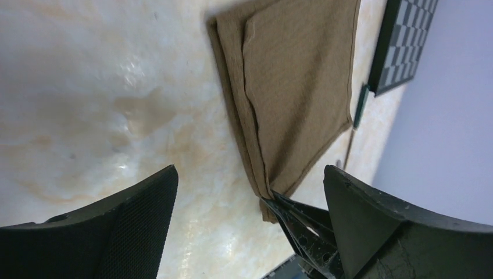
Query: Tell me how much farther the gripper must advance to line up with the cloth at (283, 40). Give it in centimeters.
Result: That'd be 13.4 centimeters.
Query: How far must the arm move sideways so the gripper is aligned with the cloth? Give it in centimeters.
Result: I'd say 2.9 centimeters right.
